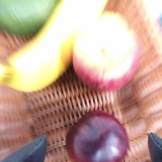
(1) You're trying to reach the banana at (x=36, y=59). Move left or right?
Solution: Looks like left.
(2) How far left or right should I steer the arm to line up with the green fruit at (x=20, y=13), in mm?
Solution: I'd say 84 millimeters left.
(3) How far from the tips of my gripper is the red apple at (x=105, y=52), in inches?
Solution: About 3 inches straight-line.
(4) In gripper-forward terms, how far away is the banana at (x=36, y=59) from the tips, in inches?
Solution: Around 3 inches forward.
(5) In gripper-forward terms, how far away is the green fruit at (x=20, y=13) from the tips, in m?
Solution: 0.11 meters more.
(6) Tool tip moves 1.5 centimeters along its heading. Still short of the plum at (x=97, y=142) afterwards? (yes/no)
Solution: Yes.
